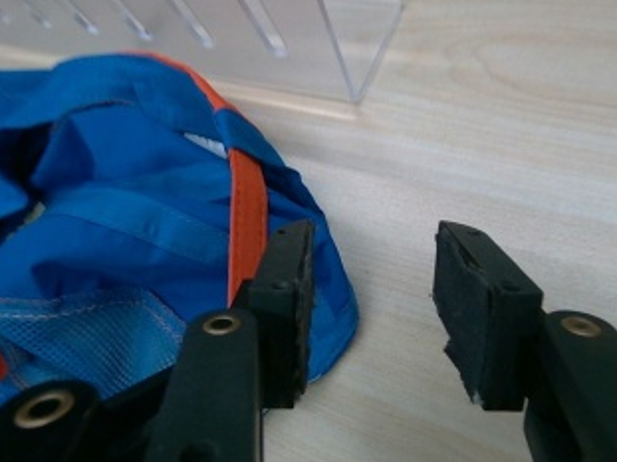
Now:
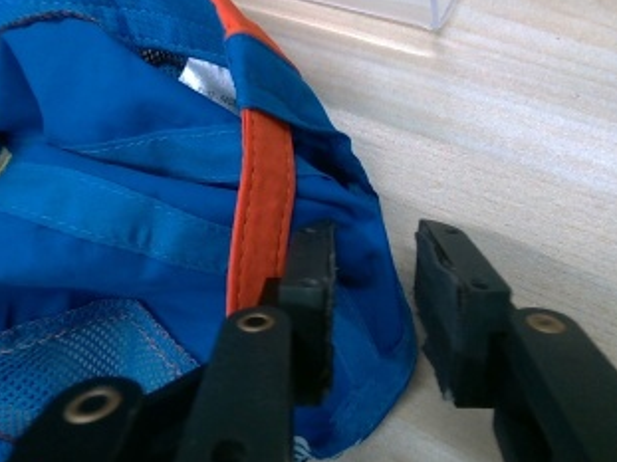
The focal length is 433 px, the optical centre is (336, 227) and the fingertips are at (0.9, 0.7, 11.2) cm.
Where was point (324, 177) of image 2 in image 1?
[285, 198]
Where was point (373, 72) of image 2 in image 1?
[314, 130]
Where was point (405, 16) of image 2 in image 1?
[334, 94]
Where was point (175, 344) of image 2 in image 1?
[179, 319]
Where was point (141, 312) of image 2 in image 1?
[152, 298]
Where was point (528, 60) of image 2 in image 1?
[415, 117]
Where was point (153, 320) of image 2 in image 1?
[161, 303]
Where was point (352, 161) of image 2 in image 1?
[302, 190]
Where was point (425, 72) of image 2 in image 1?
[350, 128]
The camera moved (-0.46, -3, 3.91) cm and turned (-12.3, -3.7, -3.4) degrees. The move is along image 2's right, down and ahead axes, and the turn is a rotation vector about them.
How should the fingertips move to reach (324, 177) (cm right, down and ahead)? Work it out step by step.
Match in image 1: (285, 198)
Lens distortion: small
With the camera's turn undone = (285, 198) rotated by (12.3, 3.7, 3.4) degrees = (317, 100)
Parallax in y = 100 − 177 = -77 px
Pixels from centre = 100 − 227 = -127 px
Depth = (focal length × move down − pixels from centre × move ahead) / parallax = (433 × (-3) − (-127) × 3.91) / (-77) = (-1299 − (-496.57)) / (-77) = -802.43 / (-77) = 10.4 cm
Right of the camera = (x − centre x) × depth / focal length = (324 − 336) × 10.4 / 433 = -0.3 cm
Down from the camera = (y − centre y) × depth / focal length = (177 − 227) × 10.4 / 433 = -1.2 cm
Offset = (right, down, depth) − fingertips = (-0.3, -1.2, 10.4) − (0.9, 0.7, 11.2) = (-1.2, -1.9, -0.8) cm
Between the fingers? no
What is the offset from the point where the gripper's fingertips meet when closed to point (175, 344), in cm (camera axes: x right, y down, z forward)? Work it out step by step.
Match in image 1: (179, 319)
Lens distortion: small
With the camera's turn undone = (179, 319) rotated by (12.3, 3.7, 3.4) degrees = (210, 216)
Parallax in y = 216 − 344 = -128 px
Pixels from centre = 216 − 227 = -11 px
Depth = (focal length × move down − pixels from centre × move ahead) / parallax = (433 × (-3) − (-11) × 3.91) / (-128) = (-1299 − (-43.01)) / (-128) = -1255.99 / (-128) = 9.8 cm
Right of the camera = (x − centre x) × depth / focal length = (175 − 336) × 9.8 / 433 = -3.6 cm
Down from the camera = (y − centre y) × depth / focal length = (344 − 227) × 9.8 / 433 = 2.6 cm
Offset = (right, down, depth) − fingertips = (-3.6, 2.6, 9.8) − (0.9, 0.7, 11.2) = (-4.5, 1.9, -1.4) cm
Between the fingers? maybe
